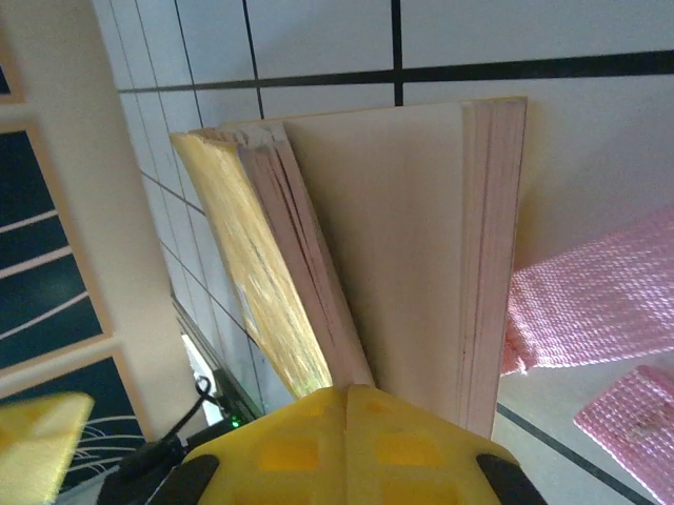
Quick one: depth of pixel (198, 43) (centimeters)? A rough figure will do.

It's about 25 cm away.

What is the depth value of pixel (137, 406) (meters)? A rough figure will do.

0.71 m from the camera.

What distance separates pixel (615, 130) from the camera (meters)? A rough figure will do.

The camera is 0.08 m from pixel (615, 130).

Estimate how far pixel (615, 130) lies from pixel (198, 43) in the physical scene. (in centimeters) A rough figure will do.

Around 24 cm, point to point.

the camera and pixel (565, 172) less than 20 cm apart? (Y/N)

Y

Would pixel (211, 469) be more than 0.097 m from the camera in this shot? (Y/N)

N

